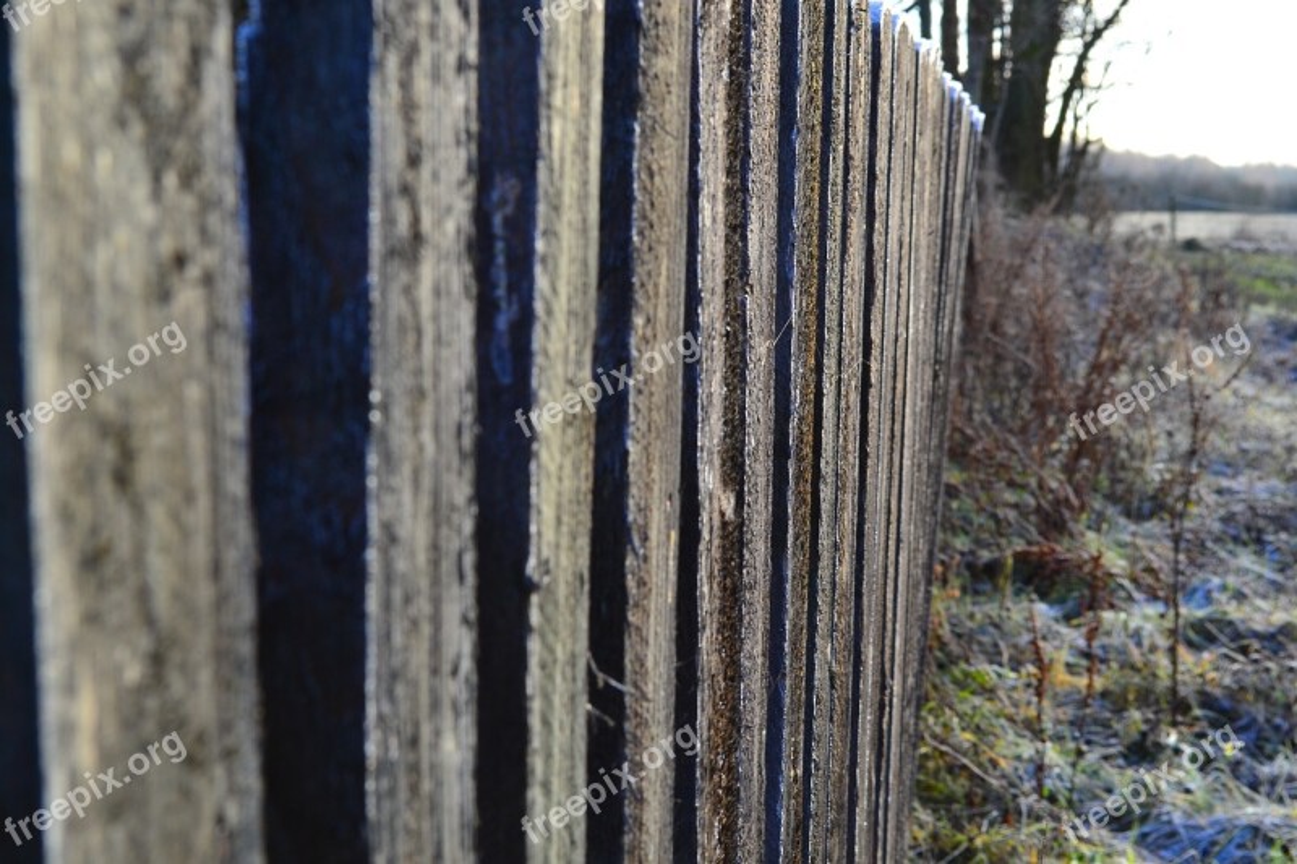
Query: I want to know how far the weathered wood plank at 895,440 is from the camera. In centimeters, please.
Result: 265.2 cm
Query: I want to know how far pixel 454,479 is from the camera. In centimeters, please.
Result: 143.2 cm
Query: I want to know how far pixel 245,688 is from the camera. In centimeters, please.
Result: 133.9 cm
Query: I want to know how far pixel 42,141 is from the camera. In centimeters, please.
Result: 124.8 cm
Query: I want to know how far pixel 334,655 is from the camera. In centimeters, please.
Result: 137.7 cm
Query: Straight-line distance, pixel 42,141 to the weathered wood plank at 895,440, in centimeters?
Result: 160.0 cm
